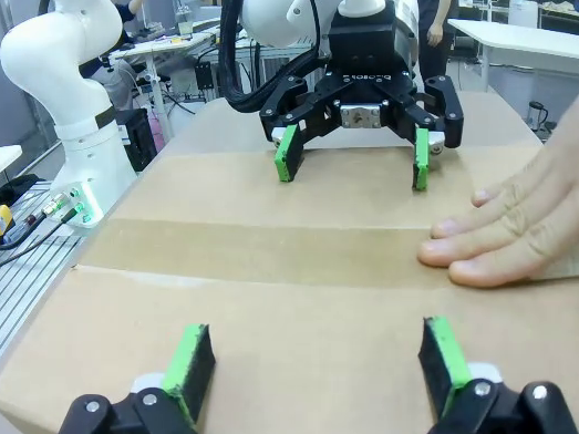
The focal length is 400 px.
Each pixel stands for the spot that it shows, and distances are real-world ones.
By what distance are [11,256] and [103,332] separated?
65.5 cm

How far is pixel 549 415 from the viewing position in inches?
2.94

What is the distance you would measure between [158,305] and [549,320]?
0.552 ft

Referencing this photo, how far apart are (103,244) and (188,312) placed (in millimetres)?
104

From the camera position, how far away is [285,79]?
32.2 centimetres

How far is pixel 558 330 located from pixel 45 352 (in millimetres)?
216

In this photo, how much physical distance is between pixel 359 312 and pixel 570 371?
9.1 cm

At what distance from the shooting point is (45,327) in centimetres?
15.8

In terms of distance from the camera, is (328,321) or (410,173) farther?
(410,173)

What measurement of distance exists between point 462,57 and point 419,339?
447.3 cm

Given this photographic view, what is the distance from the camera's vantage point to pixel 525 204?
17.1 centimetres

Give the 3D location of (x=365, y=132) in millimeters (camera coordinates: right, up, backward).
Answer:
(114, 127, -583)

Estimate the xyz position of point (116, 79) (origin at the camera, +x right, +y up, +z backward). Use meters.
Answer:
(-1.102, 0.871, -2.277)

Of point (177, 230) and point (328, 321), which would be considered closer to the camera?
point (328, 321)

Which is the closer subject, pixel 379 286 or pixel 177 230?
pixel 379 286

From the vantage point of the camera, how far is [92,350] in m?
0.148

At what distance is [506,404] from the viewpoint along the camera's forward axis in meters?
0.088

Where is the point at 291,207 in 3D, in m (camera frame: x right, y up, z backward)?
(0.001, 0.006, -0.247)

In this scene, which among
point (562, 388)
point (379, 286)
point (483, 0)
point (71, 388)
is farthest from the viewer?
point (483, 0)

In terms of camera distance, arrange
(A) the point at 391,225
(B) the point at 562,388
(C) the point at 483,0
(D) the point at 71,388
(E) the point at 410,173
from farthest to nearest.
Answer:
(C) the point at 483,0 → (E) the point at 410,173 → (A) the point at 391,225 → (D) the point at 71,388 → (B) the point at 562,388

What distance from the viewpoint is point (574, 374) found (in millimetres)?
113

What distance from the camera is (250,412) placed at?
4.87 inches

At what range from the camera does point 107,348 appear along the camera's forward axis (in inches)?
5.88
